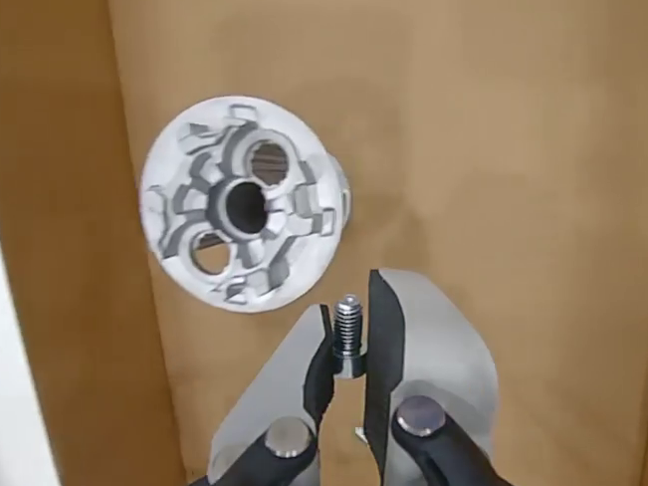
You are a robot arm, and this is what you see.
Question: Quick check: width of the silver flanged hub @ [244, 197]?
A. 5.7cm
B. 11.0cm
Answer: A. 5.7cm

